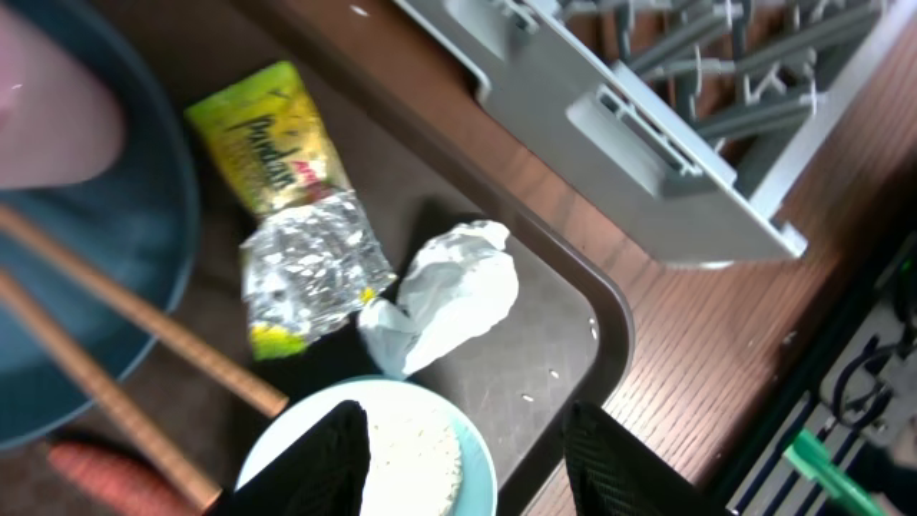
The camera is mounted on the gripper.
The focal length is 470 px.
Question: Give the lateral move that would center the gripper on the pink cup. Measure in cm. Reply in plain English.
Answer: I'd say 14.6 cm left.

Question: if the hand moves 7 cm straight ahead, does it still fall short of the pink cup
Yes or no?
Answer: yes

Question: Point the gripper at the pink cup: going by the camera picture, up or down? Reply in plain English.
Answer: Direction: up.

